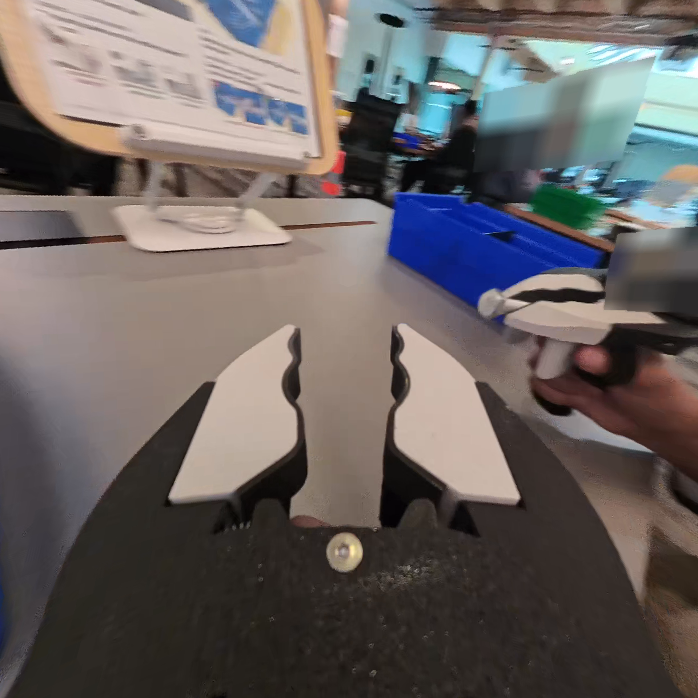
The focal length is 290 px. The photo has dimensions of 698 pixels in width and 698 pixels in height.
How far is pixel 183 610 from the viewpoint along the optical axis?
0.043 metres

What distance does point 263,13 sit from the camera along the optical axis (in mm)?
352

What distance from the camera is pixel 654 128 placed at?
4.692 metres

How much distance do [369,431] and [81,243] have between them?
42.2cm

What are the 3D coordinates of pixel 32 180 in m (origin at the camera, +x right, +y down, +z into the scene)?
(-1.293, -0.689, 1.198)

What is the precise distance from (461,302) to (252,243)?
339mm

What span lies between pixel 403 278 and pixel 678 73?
7.564 meters

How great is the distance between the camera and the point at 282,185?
3620 millimetres

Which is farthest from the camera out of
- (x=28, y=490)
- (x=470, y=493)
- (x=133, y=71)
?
(x=133, y=71)

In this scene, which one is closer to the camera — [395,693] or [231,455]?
[395,693]

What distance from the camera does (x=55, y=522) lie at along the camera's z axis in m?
0.150

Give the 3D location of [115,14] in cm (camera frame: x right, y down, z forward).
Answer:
(-21.6, -31.0, 27.1)

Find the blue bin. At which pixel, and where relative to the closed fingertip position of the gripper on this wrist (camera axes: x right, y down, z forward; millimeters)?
(472,241), offset (175, -141, 269)

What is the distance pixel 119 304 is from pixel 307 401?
21.3 cm

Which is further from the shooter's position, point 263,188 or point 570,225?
point 570,225

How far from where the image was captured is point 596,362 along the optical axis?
0.188m

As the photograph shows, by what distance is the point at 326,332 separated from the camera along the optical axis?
32.5 centimetres

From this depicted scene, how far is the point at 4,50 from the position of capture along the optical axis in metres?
0.235
